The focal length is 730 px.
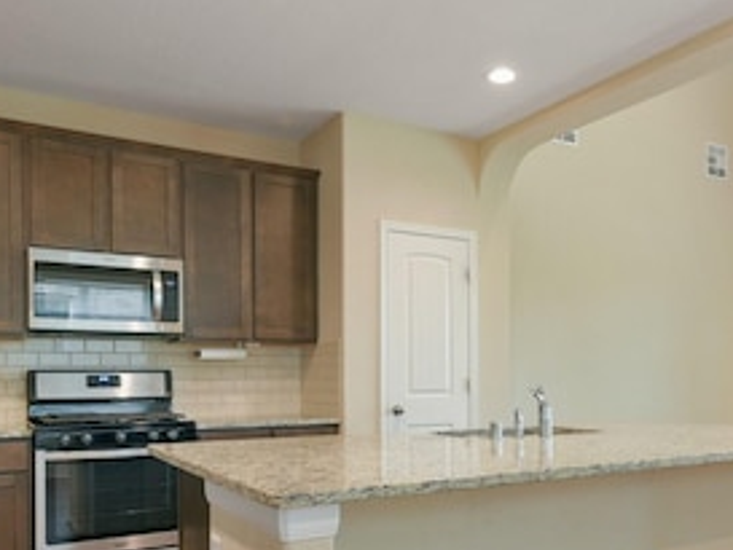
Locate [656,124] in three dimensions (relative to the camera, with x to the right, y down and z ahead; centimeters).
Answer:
(268, -135, 671)

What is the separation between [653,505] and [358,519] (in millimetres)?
1322

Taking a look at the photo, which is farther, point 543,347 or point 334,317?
point 543,347

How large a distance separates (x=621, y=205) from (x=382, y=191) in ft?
8.91

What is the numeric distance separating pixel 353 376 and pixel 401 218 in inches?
42.3

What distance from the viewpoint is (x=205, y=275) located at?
4.56 meters

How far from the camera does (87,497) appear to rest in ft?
12.3

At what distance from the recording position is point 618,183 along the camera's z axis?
6.43m

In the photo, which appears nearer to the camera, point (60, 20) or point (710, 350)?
point (60, 20)

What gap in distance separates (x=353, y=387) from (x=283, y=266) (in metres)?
0.90

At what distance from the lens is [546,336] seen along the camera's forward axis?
5.89m

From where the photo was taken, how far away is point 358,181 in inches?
186

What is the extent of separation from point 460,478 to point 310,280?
3.16 meters

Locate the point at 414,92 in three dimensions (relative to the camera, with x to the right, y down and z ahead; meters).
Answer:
(0.30, -1.02, 4.37)

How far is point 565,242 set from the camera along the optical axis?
609 cm

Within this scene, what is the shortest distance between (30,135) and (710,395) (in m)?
6.05

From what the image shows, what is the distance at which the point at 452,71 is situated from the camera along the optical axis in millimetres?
4057

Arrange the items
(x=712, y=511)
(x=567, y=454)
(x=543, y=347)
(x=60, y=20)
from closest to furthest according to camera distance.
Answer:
1. (x=567, y=454)
2. (x=712, y=511)
3. (x=60, y=20)
4. (x=543, y=347)

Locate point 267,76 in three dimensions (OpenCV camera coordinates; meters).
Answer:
(-0.51, -1.03, 4.19)

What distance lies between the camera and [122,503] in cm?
382

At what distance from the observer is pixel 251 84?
431cm

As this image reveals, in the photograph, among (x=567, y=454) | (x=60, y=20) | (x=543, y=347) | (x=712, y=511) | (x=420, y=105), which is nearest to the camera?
(x=567, y=454)

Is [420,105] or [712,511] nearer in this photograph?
[712,511]
